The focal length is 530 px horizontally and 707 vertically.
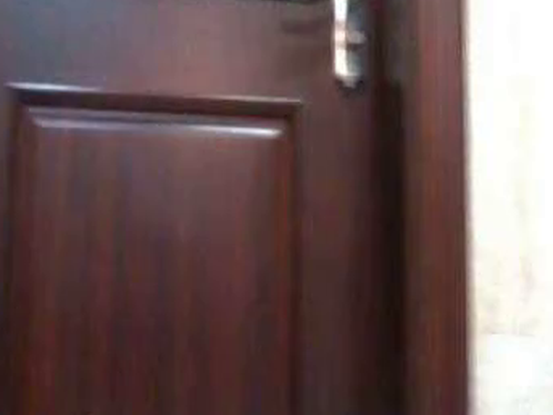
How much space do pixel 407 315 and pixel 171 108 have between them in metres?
0.41

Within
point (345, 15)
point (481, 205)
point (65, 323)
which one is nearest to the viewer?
point (65, 323)

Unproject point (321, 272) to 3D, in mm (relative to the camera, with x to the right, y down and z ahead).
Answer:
(65, 75, 816)

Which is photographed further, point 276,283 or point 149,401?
point 276,283

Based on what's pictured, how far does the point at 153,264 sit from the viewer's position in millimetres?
758

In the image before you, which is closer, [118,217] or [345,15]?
[118,217]

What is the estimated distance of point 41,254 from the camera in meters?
0.72

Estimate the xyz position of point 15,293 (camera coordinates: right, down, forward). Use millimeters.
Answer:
(-378, 91, 702)

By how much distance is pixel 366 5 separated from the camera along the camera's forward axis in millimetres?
875

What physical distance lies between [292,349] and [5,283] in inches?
16.98

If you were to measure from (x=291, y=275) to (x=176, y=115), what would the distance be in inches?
9.93

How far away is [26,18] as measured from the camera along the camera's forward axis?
752 millimetres

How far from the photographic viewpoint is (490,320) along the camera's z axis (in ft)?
2.47

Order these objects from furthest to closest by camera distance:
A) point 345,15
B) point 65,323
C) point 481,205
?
1. point 345,15
2. point 481,205
3. point 65,323

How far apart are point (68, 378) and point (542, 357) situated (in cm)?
65.9

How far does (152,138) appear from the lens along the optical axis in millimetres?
779

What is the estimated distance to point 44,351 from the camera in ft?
2.31

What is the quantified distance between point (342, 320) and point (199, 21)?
40.9 centimetres

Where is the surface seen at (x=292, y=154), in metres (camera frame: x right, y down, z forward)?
(0.021, -0.061, 0.828)

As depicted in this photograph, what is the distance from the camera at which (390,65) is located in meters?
0.84

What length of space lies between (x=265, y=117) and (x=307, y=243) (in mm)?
159

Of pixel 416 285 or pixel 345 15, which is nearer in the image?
pixel 416 285

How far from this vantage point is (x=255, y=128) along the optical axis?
0.82m
